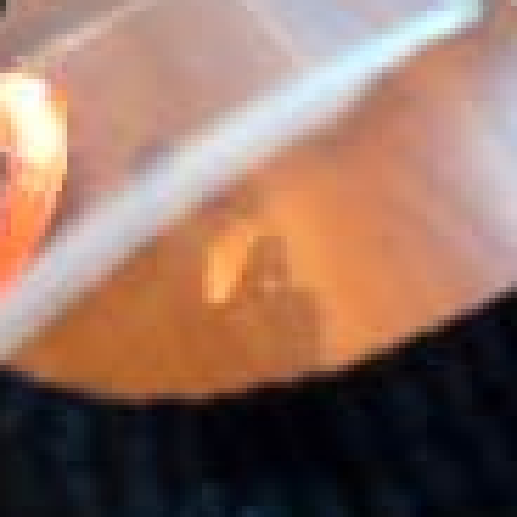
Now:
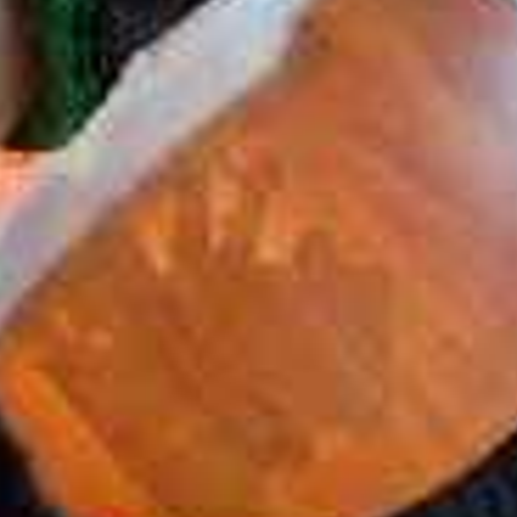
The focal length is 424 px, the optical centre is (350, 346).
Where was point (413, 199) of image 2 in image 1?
[467, 249]
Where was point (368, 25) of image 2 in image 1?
[435, 74]
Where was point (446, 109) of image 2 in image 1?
[501, 166]
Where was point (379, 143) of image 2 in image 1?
[440, 191]
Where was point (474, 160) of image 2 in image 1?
out of view
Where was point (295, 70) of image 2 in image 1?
[366, 108]
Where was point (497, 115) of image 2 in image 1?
out of view
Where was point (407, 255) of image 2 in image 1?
[459, 302]
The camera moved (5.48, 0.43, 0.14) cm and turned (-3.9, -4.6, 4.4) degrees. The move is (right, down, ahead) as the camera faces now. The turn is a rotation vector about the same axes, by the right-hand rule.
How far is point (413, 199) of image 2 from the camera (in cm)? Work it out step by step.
In image 1: (467, 249)
Lens distortion: too large to triangulate
Estimated depth ≈ 26.5 cm
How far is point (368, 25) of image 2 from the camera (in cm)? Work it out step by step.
In image 1: (435, 74)
Lens distortion: too large to triangulate
Estimated depth ≈ 25.2 cm
